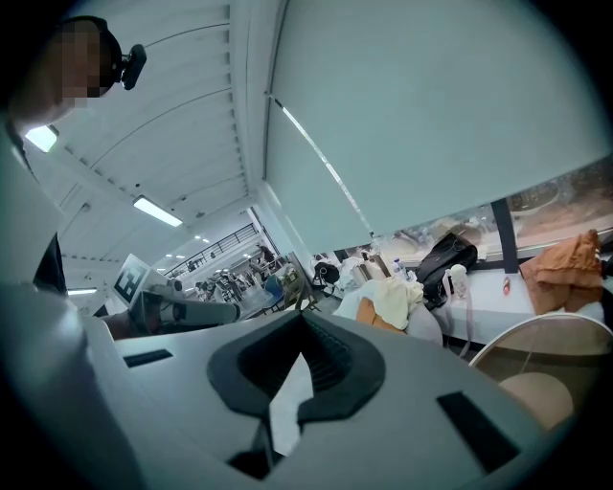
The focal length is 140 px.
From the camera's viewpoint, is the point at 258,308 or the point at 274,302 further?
the point at 258,308

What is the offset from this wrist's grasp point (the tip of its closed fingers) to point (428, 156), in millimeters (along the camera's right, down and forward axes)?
(589, -444, 383)

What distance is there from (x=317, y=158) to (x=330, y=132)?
30.3 cm

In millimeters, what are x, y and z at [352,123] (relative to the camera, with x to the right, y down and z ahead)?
(308, -720, 724)

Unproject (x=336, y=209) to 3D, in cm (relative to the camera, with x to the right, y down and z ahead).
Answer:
(32.5, -30.6, 135.5)

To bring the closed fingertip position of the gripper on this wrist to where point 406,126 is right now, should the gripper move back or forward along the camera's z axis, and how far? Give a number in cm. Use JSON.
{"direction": "forward", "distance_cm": 38.8}

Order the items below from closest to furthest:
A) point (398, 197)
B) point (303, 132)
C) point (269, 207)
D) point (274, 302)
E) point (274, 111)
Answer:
point (398, 197), point (303, 132), point (274, 111), point (274, 302), point (269, 207)

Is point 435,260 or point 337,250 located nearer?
point 435,260

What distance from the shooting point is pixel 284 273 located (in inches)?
105.76

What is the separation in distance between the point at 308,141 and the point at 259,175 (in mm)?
1843

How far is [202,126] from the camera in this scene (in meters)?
1.350

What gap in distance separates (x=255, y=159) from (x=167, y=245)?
126.13 inches

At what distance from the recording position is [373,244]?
5.320 ft

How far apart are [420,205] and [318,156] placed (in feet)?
2.989

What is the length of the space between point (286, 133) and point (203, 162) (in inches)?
58.88

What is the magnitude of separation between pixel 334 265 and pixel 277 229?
1717 mm

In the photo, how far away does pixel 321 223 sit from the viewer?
5.838 feet

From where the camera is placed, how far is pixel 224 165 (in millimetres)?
2235

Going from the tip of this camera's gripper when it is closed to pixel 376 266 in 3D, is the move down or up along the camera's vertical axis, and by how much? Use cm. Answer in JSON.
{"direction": "down", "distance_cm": 16.1}

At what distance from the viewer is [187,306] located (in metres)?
0.147

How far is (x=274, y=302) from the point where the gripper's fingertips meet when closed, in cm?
258.6

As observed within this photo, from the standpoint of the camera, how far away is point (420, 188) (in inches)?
23.92

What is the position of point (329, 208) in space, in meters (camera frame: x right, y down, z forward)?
(0.271, -0.339, 1.462)

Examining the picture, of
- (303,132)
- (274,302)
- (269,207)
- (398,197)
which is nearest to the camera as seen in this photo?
(398,197)

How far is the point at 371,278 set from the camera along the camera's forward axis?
3.590 feet

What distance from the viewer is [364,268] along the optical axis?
115.2 centimetres
